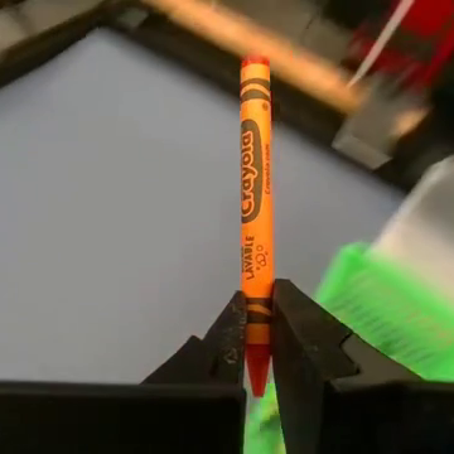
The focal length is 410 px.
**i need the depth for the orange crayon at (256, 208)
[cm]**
10.6

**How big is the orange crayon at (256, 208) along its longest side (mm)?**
90

